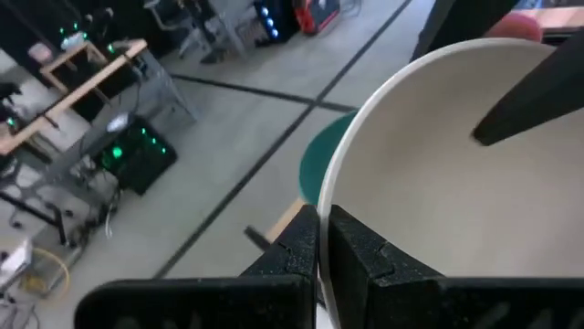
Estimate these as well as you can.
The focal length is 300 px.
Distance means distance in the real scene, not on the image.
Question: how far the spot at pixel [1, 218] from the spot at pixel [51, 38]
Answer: around 142.4 centimetres

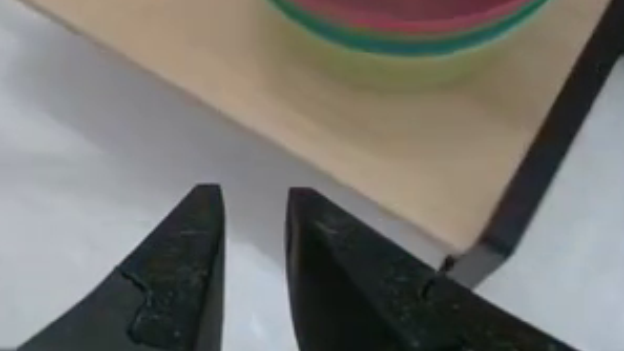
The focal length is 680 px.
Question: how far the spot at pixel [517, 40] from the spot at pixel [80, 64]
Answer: around 30.2 centimetres

